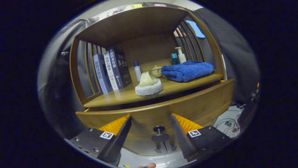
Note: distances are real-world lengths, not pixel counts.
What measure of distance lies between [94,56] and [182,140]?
49.5 centimetres

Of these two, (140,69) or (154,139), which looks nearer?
(154,139)

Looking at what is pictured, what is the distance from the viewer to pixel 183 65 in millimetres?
226

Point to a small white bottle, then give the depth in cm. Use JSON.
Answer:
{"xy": [137, 71], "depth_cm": 41.0}

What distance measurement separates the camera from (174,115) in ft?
0.434

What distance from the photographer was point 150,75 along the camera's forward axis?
21.0cm

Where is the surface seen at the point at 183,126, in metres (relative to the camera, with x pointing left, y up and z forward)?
(-0.049, -0.067, 0.092)

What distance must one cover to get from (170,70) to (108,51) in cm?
34.0

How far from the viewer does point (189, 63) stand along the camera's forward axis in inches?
11.36

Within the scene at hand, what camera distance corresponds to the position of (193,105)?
13.9 centimetres

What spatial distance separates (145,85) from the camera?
0.628 feet

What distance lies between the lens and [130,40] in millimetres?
447

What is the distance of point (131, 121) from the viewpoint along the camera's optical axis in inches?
5.46

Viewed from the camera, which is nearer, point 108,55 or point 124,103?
point 124,103

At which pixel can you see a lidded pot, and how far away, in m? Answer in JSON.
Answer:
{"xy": [156, 71], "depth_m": 0.394}

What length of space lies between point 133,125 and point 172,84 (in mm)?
173

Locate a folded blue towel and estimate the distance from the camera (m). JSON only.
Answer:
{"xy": [187, 71], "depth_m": 0.196}

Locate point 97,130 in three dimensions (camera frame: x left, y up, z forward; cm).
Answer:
(6.8, -6.3, 6.1)

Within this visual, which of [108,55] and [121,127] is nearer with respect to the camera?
[121,127]

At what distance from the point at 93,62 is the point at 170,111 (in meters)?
0.435

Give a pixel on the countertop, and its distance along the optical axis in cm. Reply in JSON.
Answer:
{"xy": [121, 95], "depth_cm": 24.6}
